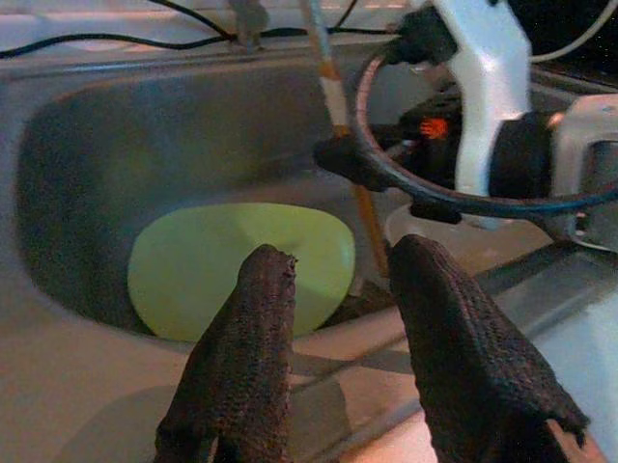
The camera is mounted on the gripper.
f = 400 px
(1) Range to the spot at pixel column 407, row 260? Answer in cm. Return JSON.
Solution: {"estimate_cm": 9.4}
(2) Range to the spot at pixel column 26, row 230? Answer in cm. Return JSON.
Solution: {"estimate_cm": 17.1}
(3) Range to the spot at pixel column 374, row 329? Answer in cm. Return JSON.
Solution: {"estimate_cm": 12.4}
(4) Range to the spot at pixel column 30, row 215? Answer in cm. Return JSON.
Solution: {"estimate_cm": 18.6}
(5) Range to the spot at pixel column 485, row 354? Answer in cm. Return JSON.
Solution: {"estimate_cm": 6.3}
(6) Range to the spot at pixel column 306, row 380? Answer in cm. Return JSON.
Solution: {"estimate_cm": 10.7}
